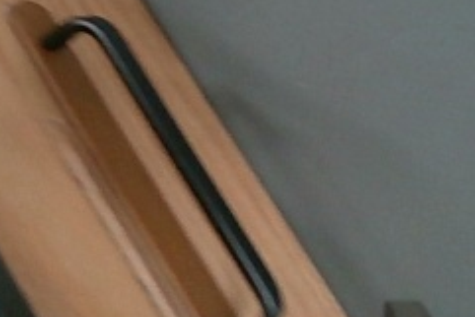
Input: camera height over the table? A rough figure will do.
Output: 43 centimetres.
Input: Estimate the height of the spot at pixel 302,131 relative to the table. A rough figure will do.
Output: 0 centimetres.
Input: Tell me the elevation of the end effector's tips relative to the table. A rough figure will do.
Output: 30 centimetres.
